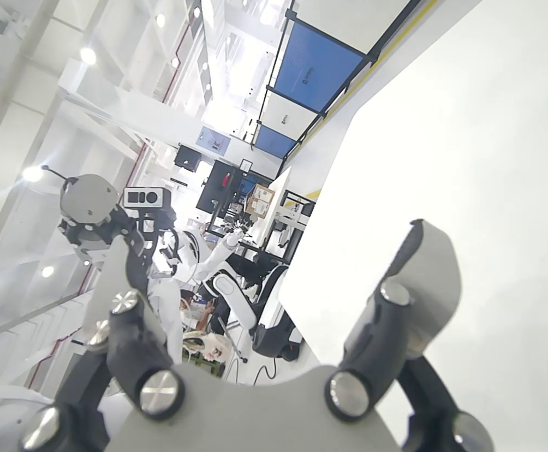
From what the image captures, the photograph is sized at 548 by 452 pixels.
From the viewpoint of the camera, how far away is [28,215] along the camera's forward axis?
445.7 cm

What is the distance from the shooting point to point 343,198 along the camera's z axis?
539mm

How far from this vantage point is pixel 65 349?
5394 mm

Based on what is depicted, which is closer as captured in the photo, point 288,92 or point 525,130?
point 525,130

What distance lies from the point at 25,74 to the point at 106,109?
1.189m

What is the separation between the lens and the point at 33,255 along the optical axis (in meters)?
4.778

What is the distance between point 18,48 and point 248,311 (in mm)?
5337

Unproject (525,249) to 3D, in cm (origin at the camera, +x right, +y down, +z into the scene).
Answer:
(18.9, 1.7, 19.2)

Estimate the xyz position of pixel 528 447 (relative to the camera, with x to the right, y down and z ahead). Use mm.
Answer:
(147, 128, 148)

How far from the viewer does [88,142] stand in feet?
17.691

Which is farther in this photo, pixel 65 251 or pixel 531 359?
pixel 65 251

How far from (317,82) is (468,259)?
376.2 cm

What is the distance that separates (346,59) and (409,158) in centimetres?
316.9

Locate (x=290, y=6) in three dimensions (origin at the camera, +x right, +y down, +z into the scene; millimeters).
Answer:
(181, -2276, 2524)

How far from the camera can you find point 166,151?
6538 millimetres

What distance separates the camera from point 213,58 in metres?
6.032

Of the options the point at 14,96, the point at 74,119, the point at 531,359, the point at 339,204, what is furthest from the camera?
the point at 74,119

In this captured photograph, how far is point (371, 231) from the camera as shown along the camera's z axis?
393mm

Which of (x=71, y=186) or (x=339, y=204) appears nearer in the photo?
(x=71, y=186)

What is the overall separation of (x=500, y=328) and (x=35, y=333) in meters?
7.194

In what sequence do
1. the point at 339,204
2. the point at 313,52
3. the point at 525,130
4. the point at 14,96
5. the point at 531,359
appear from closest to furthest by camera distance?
the point at 531,359
the point at 525,130
the point at 339,204
the point at 313,52
the point at 14,96

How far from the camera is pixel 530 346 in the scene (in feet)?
0.548

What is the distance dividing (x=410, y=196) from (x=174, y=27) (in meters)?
7.502
